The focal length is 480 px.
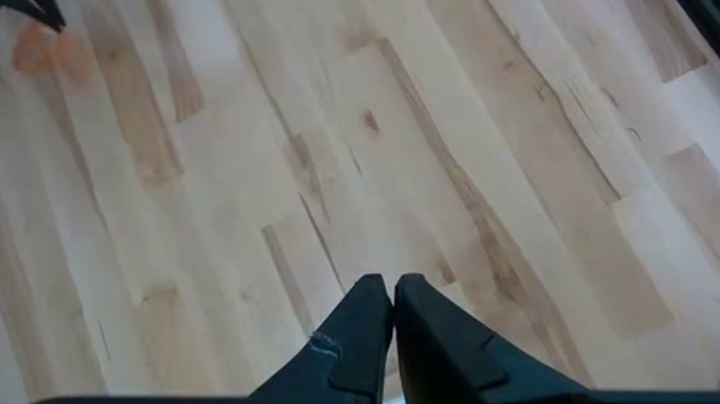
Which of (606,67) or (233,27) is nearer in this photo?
(606,67)

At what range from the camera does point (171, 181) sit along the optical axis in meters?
0.438

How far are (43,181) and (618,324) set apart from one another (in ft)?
1.712

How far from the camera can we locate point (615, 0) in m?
0.421

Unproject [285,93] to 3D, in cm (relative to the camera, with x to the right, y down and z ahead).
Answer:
(-6.8, -9.8, 44.2)

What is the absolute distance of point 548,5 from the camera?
0.428 m

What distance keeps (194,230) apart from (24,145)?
0.205m

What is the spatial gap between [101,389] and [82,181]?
0.630 feet

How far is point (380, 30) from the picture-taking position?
0.444m

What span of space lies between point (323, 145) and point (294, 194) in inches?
1.99

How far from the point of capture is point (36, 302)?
0.429 metres

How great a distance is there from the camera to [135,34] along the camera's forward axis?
47.8 centimetres

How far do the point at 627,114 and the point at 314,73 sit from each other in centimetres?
26.8

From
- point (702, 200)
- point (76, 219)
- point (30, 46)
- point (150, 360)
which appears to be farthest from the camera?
point (30, 46)

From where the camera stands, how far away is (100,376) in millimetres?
407

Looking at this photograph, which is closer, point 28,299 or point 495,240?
point 495,240

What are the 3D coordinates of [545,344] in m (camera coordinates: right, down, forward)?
(0.143, 0.110, 0.369)

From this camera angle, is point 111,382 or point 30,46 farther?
point 30,46

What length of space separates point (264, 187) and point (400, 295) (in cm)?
34.6

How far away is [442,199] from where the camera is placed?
1.321 feet

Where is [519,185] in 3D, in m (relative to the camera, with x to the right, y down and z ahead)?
(0.130, -0.013, 0.397)

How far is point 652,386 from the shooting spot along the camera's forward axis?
1.159 feet

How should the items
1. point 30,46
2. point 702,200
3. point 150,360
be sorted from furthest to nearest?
point 30,46 → point 150,360 → point 702,200
